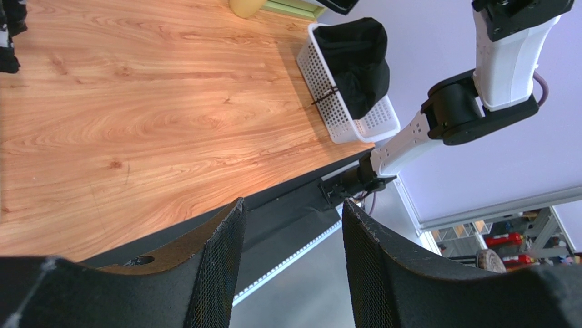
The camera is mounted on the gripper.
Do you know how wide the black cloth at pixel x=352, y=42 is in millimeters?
approx. 146 millimetres
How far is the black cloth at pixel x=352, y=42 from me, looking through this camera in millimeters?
approx. 757 millimetres
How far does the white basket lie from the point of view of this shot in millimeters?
approx. 991 millimetres
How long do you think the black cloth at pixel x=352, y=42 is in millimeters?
approx. 215 millimetres
